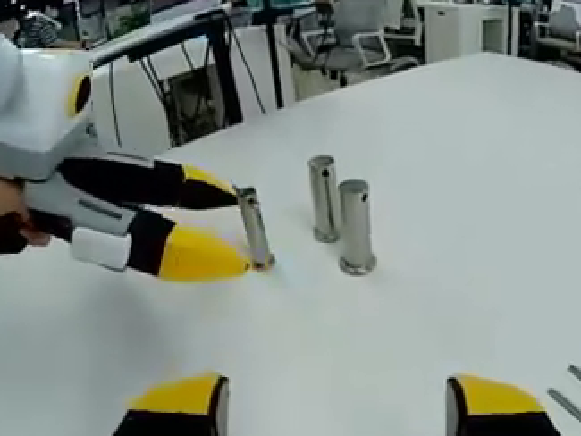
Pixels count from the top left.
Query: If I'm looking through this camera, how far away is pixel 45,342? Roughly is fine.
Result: approx. 24 centimetres
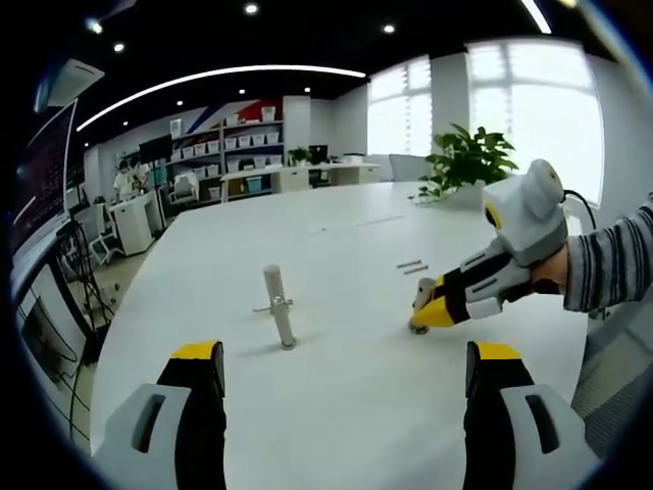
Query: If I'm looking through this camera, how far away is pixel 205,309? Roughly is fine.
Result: approx. 26 centimetres
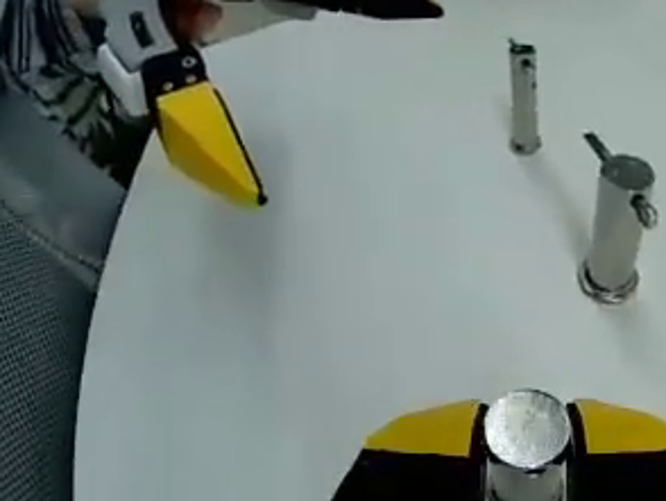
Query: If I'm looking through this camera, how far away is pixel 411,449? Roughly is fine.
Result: approx. 9 centimetres
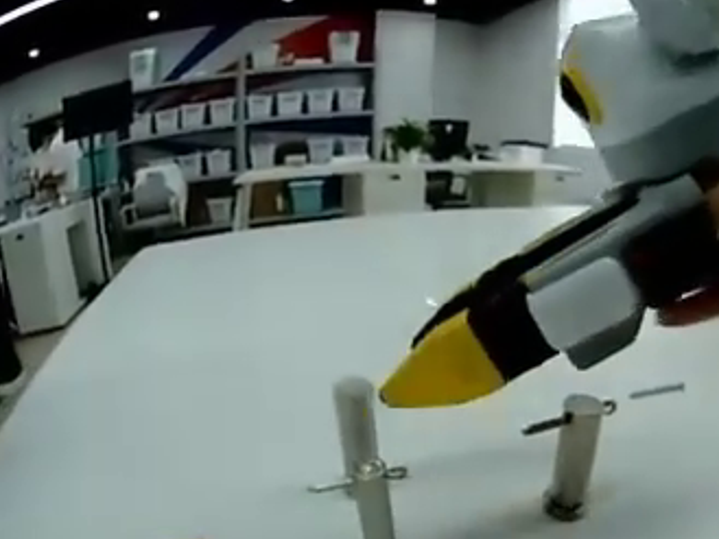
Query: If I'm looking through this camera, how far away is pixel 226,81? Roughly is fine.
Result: approx. 495 centimetres
